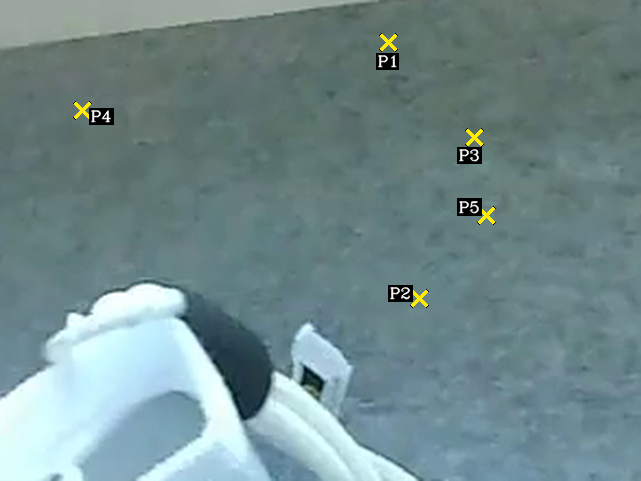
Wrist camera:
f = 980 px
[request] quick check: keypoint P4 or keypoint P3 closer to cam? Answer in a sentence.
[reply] Of keypoint P4 and keypoint P3, the shallower in depth is keypoint P3.
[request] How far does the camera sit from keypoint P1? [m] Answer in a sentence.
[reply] The camera depth at keypoint P1 is 0.499 metres.
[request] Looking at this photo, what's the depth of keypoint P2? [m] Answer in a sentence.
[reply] The depth of keypoint P2 is 0.394 metres.
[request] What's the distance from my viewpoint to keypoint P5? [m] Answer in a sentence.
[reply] The distance from the camera to keypoint P5 is 0.409 metres.
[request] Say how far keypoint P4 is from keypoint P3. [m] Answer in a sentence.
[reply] The distance separating keypoint P4 and keypoint P3 is roughly 0.225 metres.
